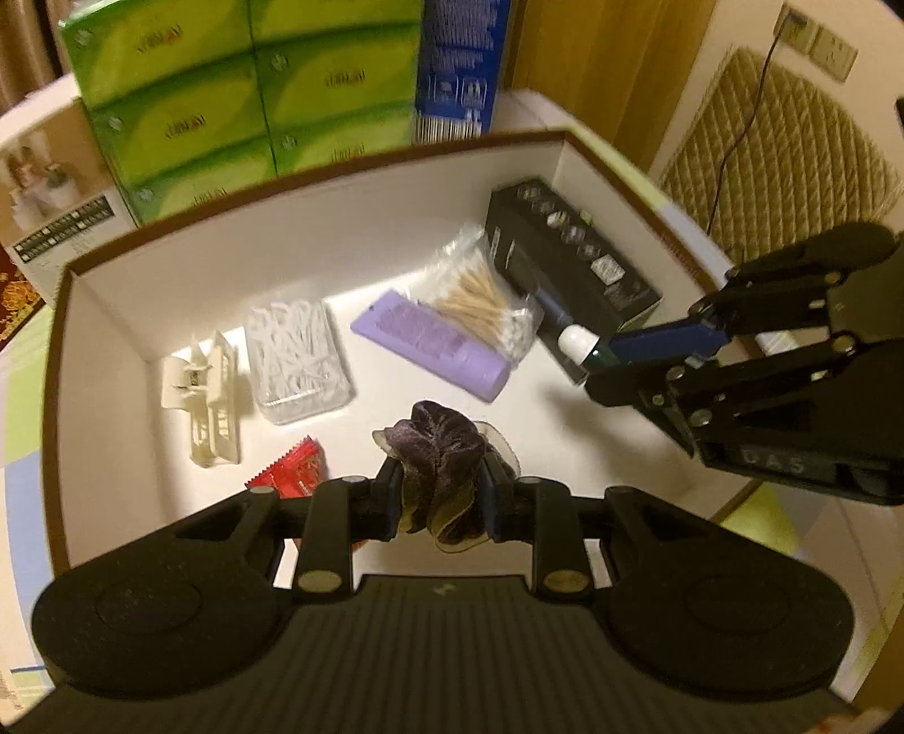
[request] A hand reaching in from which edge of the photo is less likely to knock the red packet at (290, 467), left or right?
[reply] right
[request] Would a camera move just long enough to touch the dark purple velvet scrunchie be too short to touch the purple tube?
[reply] yes
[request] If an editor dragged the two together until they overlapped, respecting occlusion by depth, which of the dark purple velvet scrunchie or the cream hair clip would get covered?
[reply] the cream hair clip
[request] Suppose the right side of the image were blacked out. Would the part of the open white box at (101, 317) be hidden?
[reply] no
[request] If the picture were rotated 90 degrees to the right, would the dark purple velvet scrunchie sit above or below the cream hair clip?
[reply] below
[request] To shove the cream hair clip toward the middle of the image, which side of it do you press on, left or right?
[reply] left
